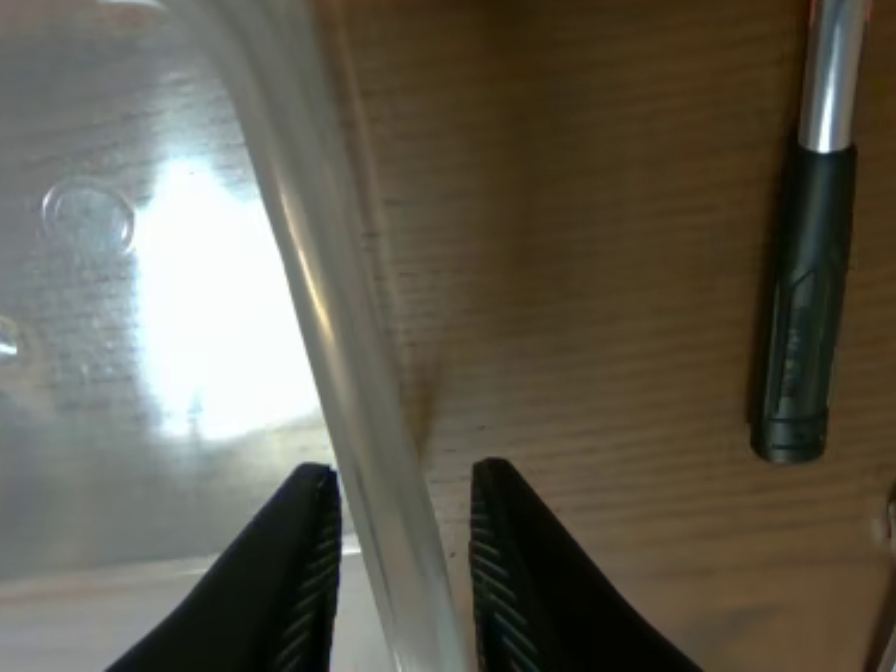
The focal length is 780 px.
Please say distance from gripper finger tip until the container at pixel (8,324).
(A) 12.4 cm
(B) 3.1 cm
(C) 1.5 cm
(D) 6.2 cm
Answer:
A
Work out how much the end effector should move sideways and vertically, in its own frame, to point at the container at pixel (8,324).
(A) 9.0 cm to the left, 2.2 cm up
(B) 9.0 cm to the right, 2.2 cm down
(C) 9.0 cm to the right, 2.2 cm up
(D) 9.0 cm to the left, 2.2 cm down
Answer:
D
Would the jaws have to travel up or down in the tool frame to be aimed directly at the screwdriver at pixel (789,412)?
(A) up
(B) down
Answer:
B
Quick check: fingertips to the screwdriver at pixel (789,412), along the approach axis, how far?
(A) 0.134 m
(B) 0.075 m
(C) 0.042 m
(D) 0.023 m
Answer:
B
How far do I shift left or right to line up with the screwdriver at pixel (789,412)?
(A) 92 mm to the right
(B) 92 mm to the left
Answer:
A
